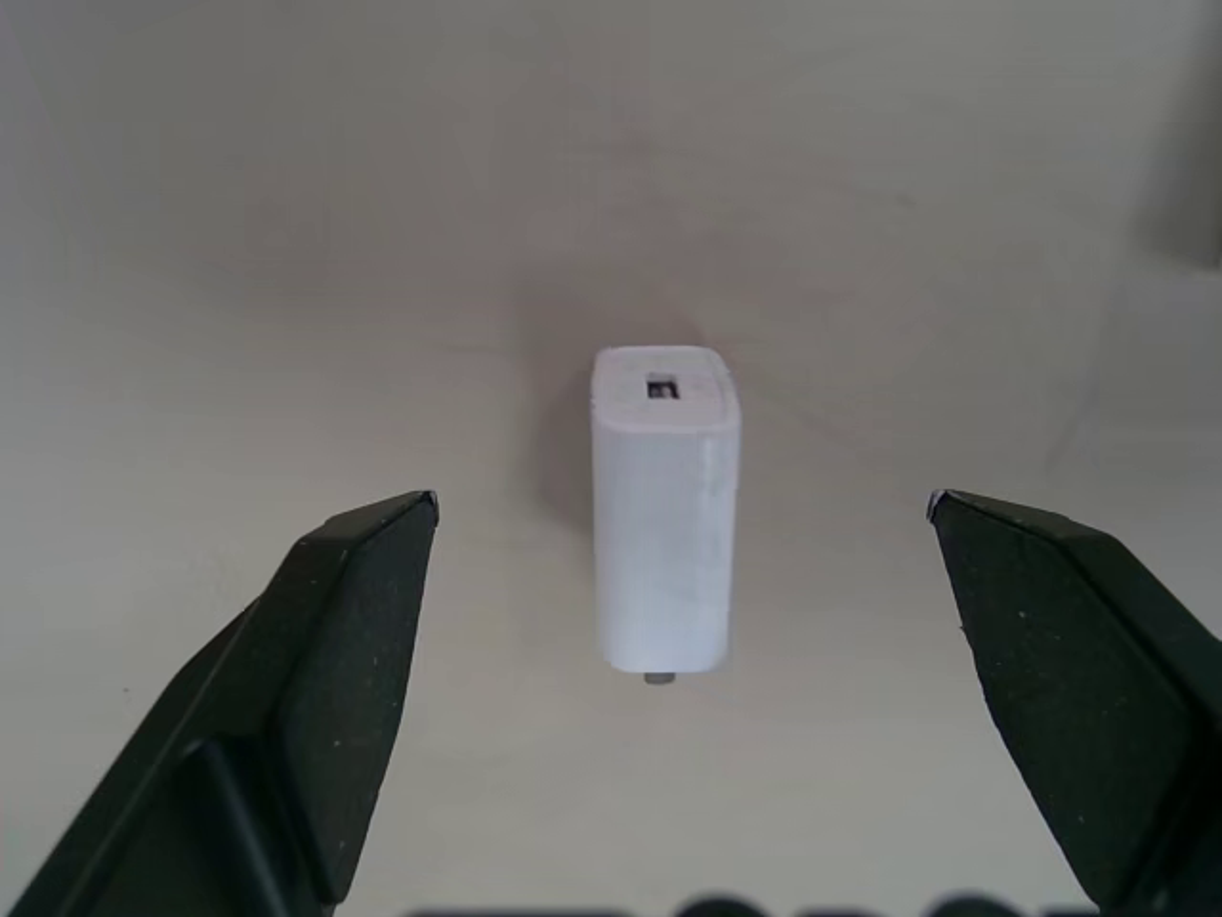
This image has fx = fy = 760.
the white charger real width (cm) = 2.2
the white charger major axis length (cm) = 5.8
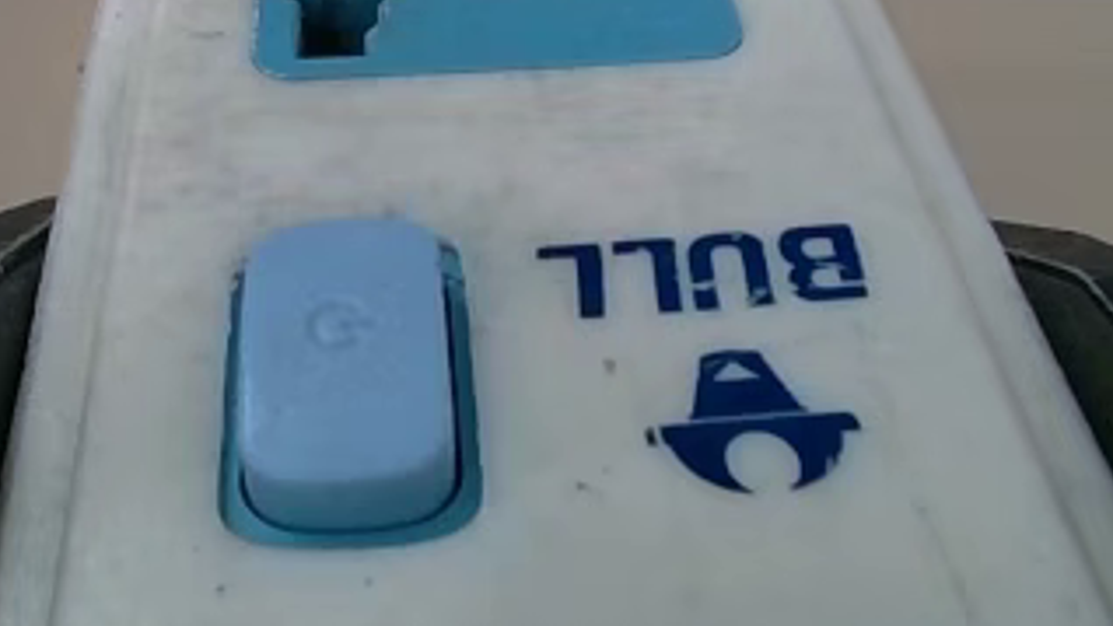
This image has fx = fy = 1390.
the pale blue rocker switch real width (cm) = 1.1
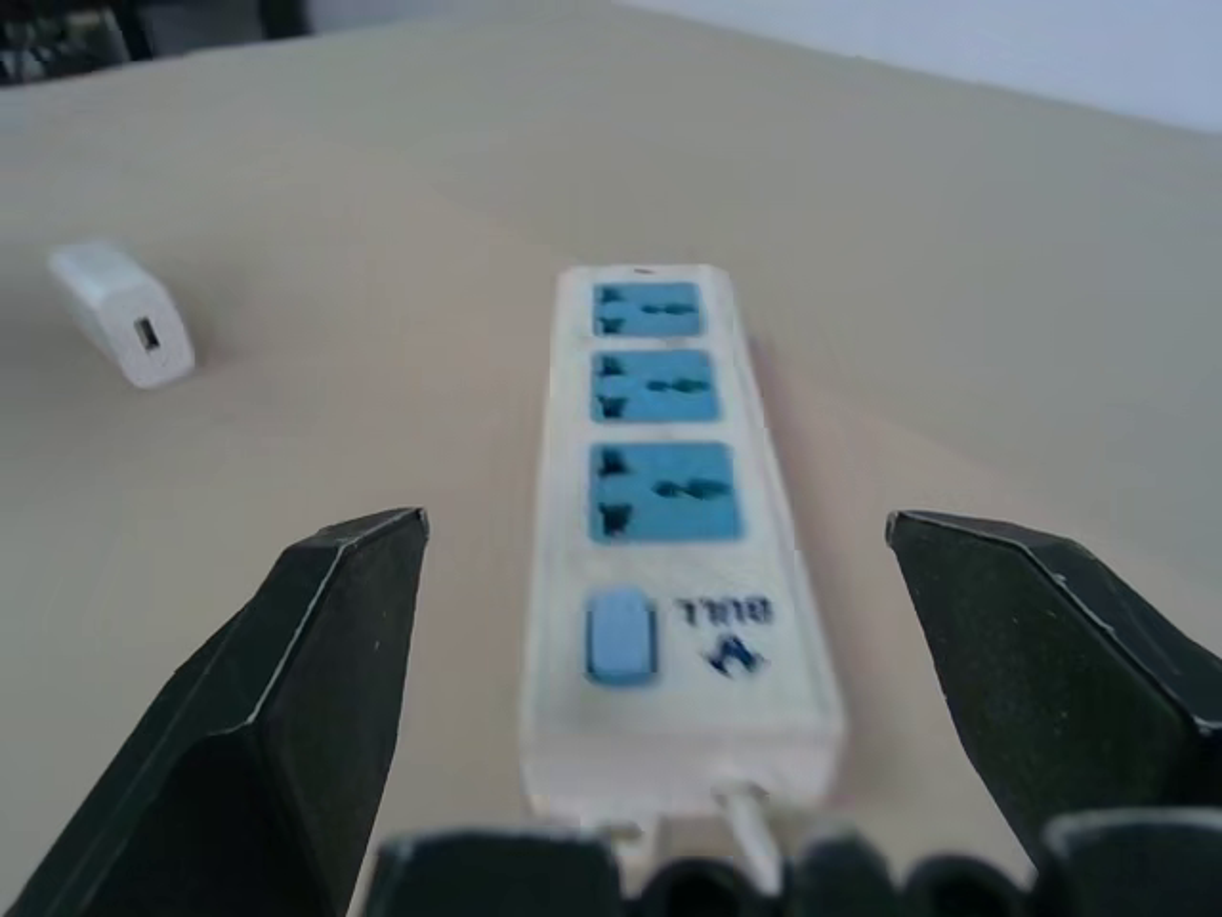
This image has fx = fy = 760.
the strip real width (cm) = 5.8
